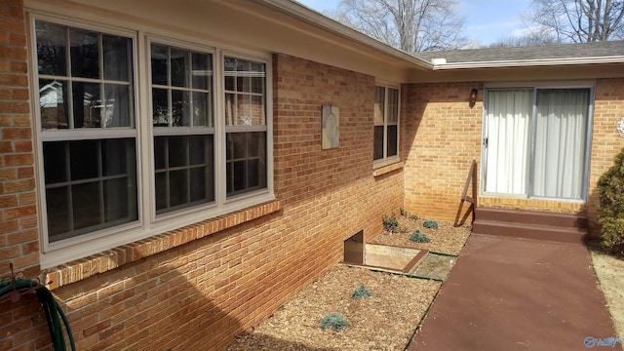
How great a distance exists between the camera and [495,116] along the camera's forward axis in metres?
9.06

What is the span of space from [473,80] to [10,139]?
8.05 meters

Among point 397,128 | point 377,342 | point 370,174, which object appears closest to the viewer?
point 377,342

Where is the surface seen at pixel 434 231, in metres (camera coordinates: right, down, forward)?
(2.21, 1.01, 8.80)

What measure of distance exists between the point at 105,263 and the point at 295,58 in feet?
10.3

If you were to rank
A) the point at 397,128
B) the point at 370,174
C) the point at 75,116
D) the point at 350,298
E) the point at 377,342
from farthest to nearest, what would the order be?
the point at 397,128 → the point at 370,174 → the point at 350,298 → the point at 377,342 → the point at 75,116

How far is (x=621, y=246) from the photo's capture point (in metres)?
7.33

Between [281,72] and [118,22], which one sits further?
[281,72]

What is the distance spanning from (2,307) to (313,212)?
378 cm

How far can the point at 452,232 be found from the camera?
8.77 m

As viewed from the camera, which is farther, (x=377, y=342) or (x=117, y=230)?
(x=377, y=342)

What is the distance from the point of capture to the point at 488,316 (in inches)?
203

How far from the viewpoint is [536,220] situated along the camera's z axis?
8430mm

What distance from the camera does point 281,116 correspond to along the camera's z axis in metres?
5.07

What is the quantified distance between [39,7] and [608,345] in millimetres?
5191

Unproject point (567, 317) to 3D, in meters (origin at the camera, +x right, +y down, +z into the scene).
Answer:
(2.68, 1.49, 5.10)

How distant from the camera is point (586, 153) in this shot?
8.40 meters

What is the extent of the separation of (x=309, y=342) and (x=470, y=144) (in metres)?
6.04

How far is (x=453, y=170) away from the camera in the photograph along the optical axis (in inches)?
370

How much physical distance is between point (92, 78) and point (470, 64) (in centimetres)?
680

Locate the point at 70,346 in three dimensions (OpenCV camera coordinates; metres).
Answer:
(-1.39, 0.98, 2.80)

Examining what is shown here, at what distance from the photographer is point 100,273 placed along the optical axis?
3.01 m
